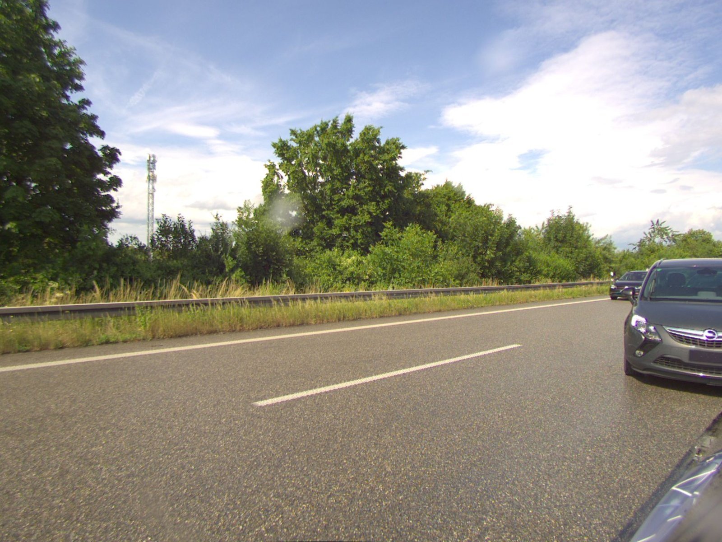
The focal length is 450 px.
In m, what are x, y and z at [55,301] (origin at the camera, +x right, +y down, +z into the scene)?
(-7.18, 0.70, 10.03)

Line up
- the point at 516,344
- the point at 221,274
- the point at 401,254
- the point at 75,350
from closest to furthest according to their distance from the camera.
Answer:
the point at 75,350
the point at 516,344
the point at 221,274
the point at 401,254

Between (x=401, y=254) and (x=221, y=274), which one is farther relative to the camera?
(x=401, y=254)

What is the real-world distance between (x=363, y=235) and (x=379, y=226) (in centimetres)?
144

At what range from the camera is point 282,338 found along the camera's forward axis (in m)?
9.18

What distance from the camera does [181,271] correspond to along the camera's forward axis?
1410 centimetres

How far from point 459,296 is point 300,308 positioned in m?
7.66

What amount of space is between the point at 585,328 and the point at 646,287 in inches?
194

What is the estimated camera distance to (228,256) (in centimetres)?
1332

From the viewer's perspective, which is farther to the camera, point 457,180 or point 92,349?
point 457,180

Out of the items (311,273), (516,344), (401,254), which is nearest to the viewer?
(516,344)

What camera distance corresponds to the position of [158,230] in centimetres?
1673

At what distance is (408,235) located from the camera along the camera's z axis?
63.6 ft

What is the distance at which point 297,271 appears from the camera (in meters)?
16.5

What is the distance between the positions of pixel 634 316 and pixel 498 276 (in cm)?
2049

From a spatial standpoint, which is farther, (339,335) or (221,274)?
(221,274)

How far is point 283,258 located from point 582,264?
26.1 m

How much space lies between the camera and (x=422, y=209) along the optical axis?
28249 millimetres

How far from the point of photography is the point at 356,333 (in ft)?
32.9

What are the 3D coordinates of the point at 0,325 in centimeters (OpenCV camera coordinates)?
(-633, 92, 742)

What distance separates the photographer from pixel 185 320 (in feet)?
31.7

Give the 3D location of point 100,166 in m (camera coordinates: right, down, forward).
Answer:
(-8.46, -3.26, 13.92)

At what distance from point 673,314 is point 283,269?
37.8ft
